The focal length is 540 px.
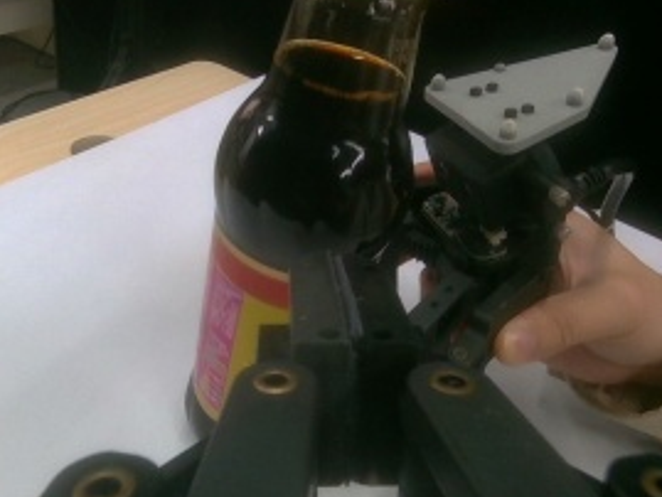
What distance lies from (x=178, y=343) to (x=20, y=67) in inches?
78.05

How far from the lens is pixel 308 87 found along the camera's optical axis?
0.145 metres

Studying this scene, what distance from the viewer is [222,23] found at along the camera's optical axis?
1.126 metres

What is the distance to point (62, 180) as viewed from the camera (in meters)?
0.377

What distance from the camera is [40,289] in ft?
0.979

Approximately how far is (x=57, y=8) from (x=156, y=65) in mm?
391

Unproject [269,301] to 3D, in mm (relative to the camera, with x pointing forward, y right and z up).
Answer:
(177, -21, -18)

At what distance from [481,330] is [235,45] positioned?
108.3cm

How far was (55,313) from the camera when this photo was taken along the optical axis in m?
0.289

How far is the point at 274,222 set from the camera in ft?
0.518

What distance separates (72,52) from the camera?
1495mm

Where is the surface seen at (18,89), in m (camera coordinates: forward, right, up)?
(1.725, -1.060, 0.539)

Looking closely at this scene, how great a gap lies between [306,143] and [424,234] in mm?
90

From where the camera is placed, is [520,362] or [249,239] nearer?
[249,239]

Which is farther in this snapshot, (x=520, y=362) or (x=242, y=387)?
(x=520, y=362)

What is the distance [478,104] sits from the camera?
0.190m

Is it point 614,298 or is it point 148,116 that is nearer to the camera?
point 614,298

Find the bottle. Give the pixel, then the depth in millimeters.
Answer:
(301,178), 152 millimeters
